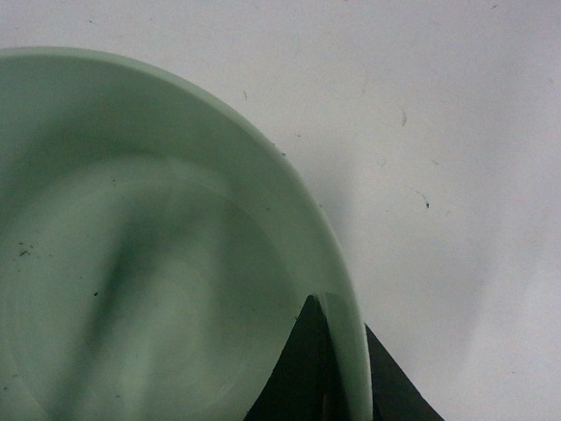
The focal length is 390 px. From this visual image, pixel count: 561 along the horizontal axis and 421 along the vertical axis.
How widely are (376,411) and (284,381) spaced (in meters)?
0.017

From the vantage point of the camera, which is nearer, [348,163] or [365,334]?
[365,334]

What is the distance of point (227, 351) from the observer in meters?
0.110

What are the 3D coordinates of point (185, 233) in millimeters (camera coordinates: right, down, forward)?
(-27, 7, 111)

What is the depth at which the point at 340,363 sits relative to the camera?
0.078 metres

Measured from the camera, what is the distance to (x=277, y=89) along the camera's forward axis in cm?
11.9

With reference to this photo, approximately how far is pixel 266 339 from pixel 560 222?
0.305ft

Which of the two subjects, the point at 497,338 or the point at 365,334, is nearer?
the point at 365,334

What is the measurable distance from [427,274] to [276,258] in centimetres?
4.7

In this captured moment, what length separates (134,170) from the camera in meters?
0.107

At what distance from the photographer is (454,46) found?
0.115 m

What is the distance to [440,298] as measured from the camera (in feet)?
0.374

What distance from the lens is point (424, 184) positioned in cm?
11.5

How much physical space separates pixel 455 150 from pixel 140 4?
108mm

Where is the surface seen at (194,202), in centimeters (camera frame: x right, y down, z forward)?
(-2.4, -0.2, 10.8)

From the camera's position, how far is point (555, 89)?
11.1 centimetres
